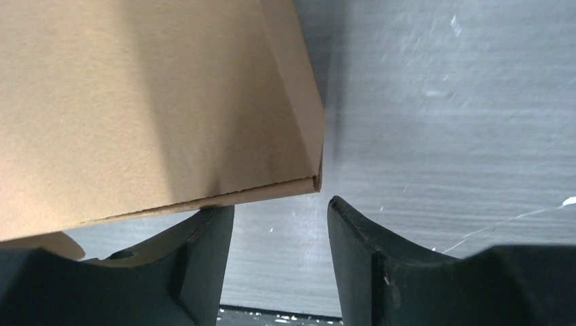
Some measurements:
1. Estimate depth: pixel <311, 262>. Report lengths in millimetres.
It's about 224mm away.
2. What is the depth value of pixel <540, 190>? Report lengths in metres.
Roughly 0.162m.
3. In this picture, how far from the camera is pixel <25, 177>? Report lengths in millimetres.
It's 114mm away.
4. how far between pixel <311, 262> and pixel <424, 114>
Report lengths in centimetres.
Estimated: 13.6cm.
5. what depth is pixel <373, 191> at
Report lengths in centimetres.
It's roughly 17.8cm from the lens.
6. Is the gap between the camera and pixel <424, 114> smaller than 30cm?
Yes
